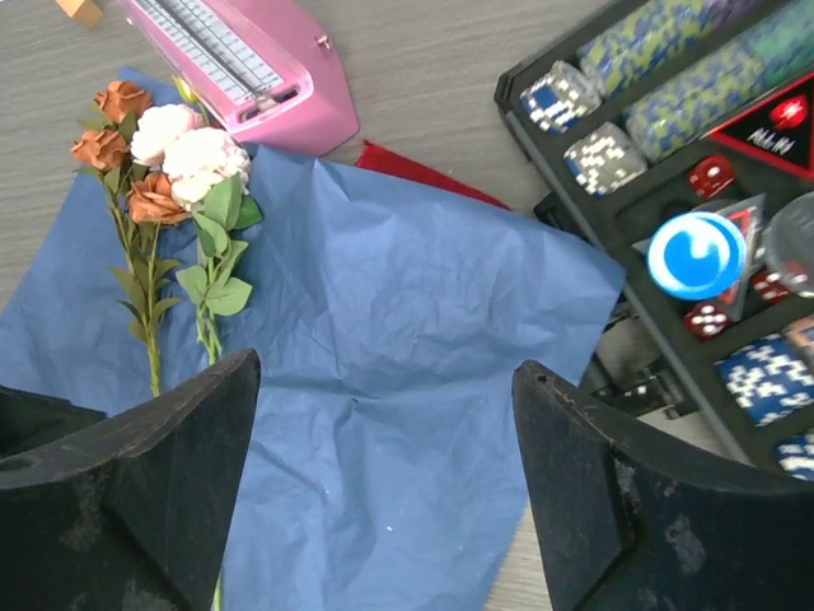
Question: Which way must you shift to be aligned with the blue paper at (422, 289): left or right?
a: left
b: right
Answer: b

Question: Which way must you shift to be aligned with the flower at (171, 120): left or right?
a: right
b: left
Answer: b

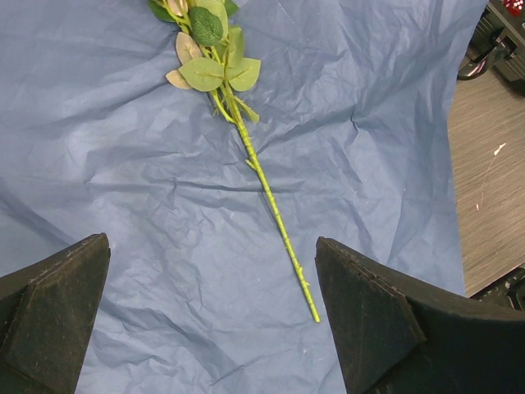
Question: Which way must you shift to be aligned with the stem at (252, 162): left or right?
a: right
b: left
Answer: a

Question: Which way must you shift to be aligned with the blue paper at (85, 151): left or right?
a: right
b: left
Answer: b

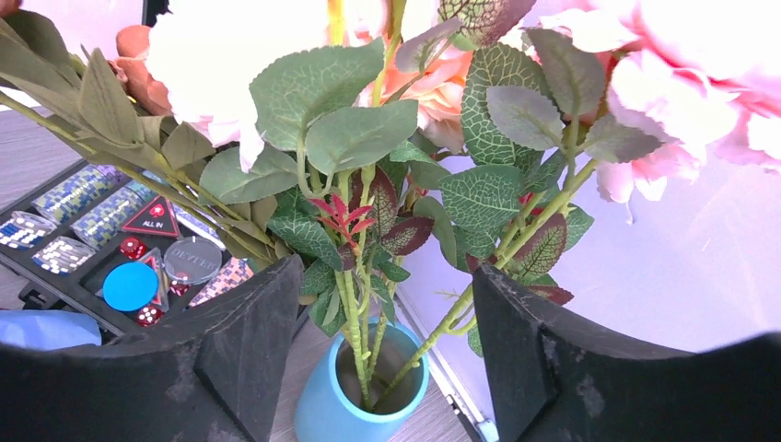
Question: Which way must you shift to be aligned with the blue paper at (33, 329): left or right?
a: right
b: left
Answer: b

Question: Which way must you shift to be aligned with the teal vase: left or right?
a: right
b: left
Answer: b

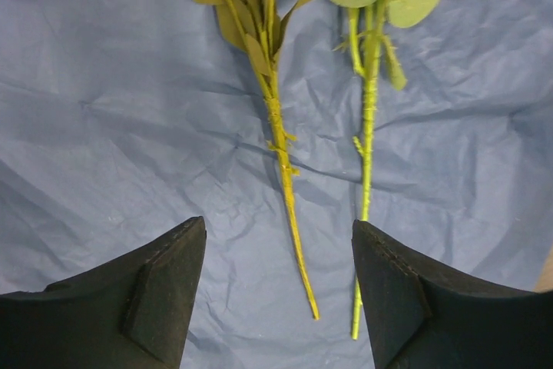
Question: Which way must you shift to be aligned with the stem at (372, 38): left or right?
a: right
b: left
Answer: a

